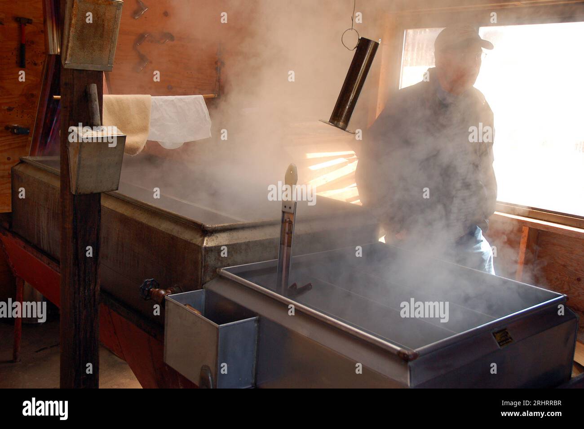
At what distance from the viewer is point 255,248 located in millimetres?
1796

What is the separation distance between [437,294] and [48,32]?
1611 mm

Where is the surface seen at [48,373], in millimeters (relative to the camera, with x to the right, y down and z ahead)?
(-1691, 1104, 3459)

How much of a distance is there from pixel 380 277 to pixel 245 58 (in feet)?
10.0

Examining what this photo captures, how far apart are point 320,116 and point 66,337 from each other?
355 centimetres

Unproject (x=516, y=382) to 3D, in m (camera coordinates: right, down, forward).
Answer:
(0.62, 0.46, 1.37)

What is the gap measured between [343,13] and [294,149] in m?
1.11

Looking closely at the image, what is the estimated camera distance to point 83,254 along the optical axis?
60.7 inches

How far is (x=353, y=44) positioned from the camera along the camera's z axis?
4.39 meters

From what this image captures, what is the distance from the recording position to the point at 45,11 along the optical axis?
2152 mm

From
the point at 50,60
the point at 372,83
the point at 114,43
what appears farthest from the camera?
the point at 372,83

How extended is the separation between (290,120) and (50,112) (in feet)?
5.92

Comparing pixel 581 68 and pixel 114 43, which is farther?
pixel 581 68

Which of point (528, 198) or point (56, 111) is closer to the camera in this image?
point (56, 111)

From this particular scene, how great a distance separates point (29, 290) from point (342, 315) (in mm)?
3172

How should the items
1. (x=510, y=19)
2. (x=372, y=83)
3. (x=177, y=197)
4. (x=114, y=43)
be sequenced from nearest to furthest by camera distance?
1. (x=114, y=43)
2. (x=177, y=197)
3. (x=510, y=19)
4. (x=372, y=83)

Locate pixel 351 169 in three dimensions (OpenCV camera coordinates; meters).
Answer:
(0.54, -0.41, 4.52)

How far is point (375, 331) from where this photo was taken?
160 centimetres

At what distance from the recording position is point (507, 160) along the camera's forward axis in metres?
4.15

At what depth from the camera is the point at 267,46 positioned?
360 cm

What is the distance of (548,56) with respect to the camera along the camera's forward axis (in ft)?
12.4

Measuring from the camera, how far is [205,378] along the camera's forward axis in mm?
1389

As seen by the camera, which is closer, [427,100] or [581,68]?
[427,100]
